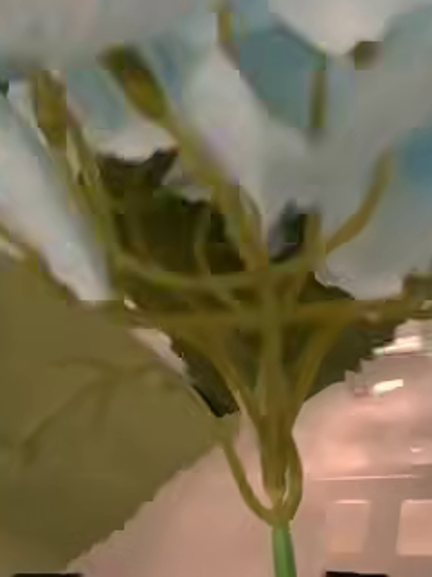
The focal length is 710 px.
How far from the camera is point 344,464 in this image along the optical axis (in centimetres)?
25.5

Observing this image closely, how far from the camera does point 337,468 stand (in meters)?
0.26

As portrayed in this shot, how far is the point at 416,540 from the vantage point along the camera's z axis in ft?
0.75

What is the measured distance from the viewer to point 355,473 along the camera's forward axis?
0.26 m

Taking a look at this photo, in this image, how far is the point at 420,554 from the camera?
0.729ft

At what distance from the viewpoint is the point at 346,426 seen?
24.8 cm
